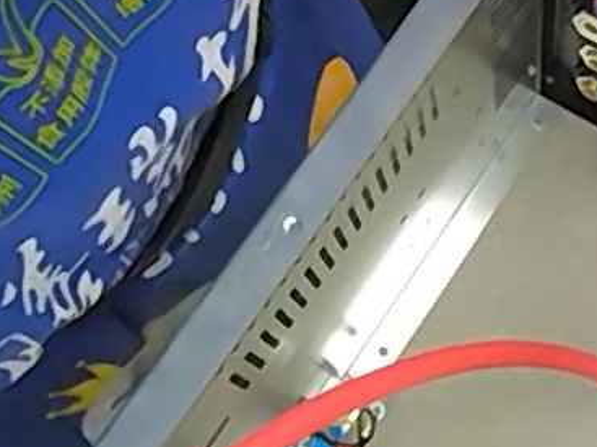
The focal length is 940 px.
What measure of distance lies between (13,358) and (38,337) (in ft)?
0.035

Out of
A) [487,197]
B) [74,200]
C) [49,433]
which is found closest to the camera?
[74,200]

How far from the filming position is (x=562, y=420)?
0.650 metres

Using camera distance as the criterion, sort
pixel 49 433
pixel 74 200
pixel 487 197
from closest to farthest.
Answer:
pixel 74 200
pixel 49 433
pixel 487 197

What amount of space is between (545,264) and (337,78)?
0.851 feet

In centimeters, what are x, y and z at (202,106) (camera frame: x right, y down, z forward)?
(-3.4, -4.3, 36.0)

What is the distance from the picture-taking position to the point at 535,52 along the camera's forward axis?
0.649 meters

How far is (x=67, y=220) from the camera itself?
1.082 ft

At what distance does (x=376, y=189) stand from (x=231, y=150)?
102mm

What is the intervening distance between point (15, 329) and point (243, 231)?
144 millimetres

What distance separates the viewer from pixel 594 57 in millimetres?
616

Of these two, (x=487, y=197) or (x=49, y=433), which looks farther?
(x=487, y=197)

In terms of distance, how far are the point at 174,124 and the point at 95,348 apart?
0.152m

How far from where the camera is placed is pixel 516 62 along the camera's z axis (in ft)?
2.186

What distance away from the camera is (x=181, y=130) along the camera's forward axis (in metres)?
0.357

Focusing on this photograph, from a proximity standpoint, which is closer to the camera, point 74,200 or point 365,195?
point 74,200

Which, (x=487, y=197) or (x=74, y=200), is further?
(x=487, y=197)

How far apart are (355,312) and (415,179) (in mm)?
143

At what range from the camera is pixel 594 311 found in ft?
2.189

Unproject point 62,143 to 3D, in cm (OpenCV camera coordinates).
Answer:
(-6.9, -2.4, 30.2)

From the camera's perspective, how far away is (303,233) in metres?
0.480

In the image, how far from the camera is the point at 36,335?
0.344m

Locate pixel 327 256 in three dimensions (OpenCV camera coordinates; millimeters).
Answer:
(17, 17, 504)
